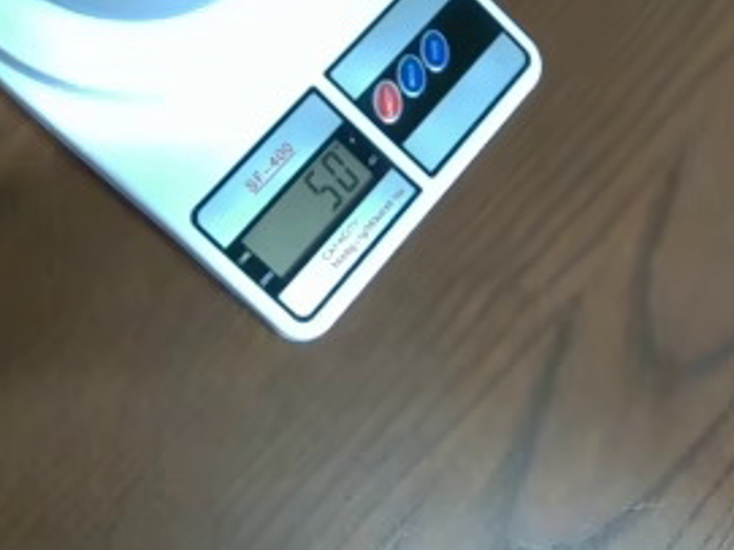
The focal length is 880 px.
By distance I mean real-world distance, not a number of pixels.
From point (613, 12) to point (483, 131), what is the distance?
3.70 inches

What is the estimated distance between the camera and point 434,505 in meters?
0.316

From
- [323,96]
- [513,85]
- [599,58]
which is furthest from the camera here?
[599,58]

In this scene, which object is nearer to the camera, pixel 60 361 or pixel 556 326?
pixel 60 361

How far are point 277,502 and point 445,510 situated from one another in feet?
0.197

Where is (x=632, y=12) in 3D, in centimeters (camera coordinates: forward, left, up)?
(37.7, -11.4, 11.3)

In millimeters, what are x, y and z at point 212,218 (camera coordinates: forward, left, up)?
(299, 53, 20)

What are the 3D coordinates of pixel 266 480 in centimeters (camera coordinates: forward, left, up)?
(30.6, 3.5, -7.1)

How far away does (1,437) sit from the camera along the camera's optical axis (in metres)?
0.291

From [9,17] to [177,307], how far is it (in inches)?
4.40

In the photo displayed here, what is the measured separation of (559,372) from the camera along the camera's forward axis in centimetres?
33.6

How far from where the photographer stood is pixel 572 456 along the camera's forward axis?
0.331 m

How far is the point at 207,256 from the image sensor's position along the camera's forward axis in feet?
0.976

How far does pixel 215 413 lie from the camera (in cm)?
30.7

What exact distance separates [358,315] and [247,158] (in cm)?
7.0

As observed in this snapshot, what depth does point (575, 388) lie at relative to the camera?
0.336m

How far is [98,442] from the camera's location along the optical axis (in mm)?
297

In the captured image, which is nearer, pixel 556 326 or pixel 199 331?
pixel 199 331

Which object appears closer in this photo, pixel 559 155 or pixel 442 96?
pixel 442 96

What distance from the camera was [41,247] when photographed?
1.005ft

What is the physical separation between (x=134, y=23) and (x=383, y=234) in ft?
0.367

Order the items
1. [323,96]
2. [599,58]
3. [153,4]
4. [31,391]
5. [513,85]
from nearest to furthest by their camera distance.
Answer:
[153,4], [31,391], [323,96], [513,85], [599,58]

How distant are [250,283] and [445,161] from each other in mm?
87
